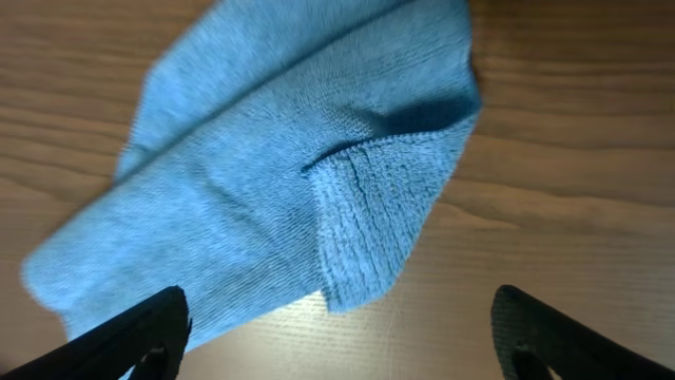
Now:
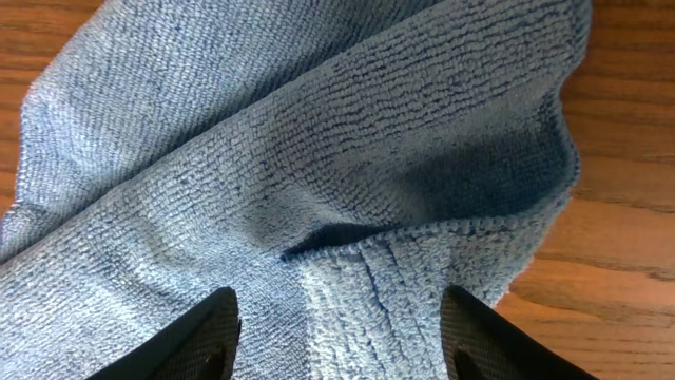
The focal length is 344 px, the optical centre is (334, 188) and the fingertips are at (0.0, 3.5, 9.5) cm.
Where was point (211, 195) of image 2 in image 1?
[262, 122]
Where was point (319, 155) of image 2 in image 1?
[323, 93]
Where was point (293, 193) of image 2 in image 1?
[309, 118]
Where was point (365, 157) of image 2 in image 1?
[350, 97]
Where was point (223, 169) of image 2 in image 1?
[270, 106]
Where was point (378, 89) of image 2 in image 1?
[355, 59]
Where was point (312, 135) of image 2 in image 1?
[321, 83]
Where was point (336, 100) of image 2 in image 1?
[334, 65]
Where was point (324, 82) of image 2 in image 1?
[326, 57]
